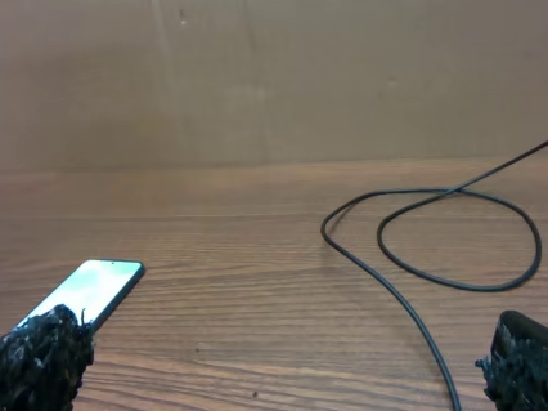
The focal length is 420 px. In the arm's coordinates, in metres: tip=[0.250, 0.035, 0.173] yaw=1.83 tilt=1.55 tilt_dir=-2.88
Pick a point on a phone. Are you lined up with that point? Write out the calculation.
Phone: pixel (91, 293)
Where the gripper would land if lowered straight down: below the picture
Error right in the picture ≈ -0.215 m
Error up in the picture ≈ 0.241 m
Picture right, in the arm's axes = (cos(yaw), sin(yaw)) = (cos(1.83), sin(1.83)) = (-0.256, 0.967)
Picture up, in the arm's axes = (-sin(yaw), cos(yaw)) = (-0.967, -0.256)
Move = error right × picture right + error up × picture up = -0.215 × (-0.256, 0.967) + 0.241 × (-0.967, -0.256) = (-0.178, -0.270) m
New position = tip + move = (0.250, 0.035) + (-0.178, -0.270) = (0.072, -0.235) m
Distance to move = √((-0.178)² + (-0.270)²) = 0.323 m
Lined up (within 0.02 m)? 0.323 ≥ 0.02, so no
